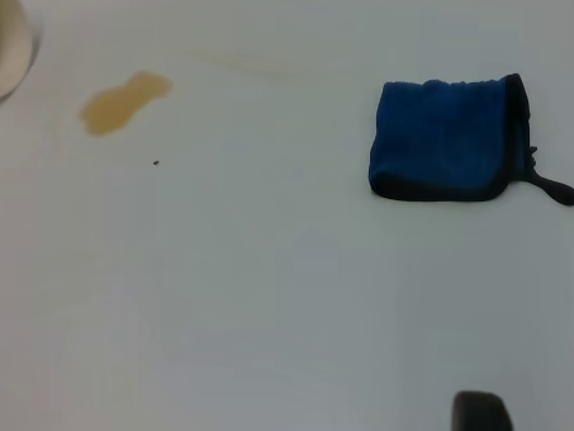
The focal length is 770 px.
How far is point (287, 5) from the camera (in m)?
0.685
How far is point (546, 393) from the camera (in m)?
0.487
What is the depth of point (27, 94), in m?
0.638
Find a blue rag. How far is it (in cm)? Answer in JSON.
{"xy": [447, 140], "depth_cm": 58.6}
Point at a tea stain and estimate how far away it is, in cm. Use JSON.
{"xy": [124, 103], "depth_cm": 63.0}
